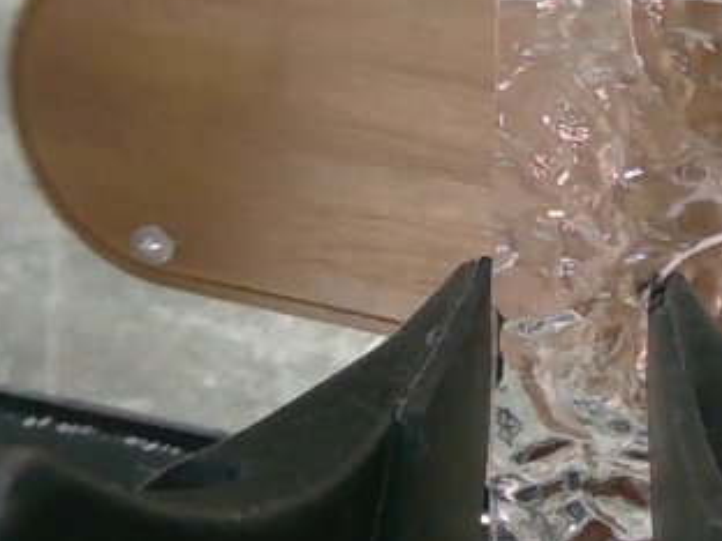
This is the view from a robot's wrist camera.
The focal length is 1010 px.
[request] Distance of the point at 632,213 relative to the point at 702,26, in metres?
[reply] 0.03 metres
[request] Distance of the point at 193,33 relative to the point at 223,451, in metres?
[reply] 0.20 metres
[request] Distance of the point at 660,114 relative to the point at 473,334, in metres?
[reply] 0.04 metres
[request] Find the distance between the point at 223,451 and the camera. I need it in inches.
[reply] 3 inches
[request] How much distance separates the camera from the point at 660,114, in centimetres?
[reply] 13 centimetres
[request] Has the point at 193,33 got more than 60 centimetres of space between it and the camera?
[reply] Nope
